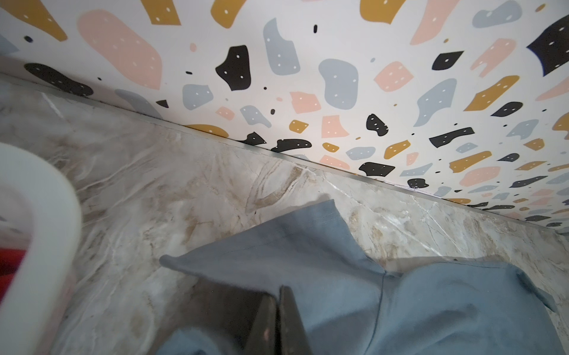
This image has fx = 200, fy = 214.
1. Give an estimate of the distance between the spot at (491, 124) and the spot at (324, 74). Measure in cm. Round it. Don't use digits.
Twenty-three centimetres.
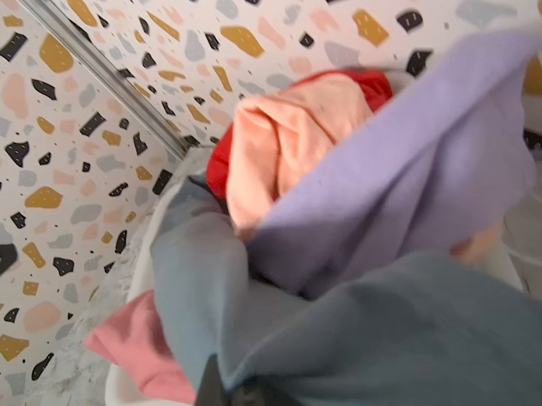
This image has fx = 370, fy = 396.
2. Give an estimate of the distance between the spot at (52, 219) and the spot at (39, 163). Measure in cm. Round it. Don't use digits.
Ten centimetres.
